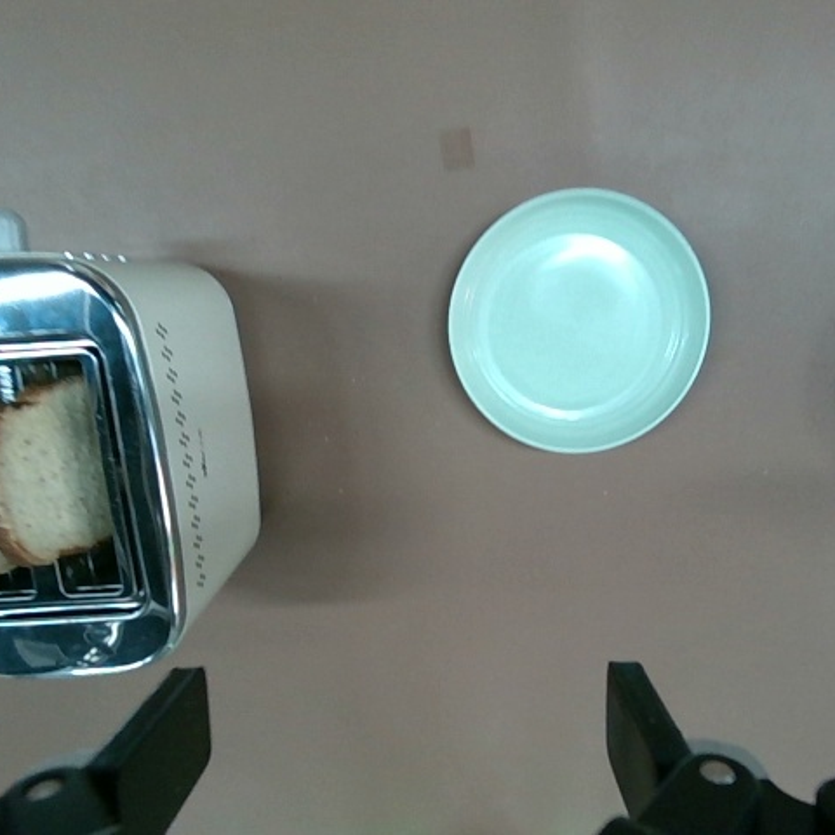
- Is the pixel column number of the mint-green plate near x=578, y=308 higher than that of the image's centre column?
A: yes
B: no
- A
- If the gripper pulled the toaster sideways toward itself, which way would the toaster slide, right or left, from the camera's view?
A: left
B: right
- B
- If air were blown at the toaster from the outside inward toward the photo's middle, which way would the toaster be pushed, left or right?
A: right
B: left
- A
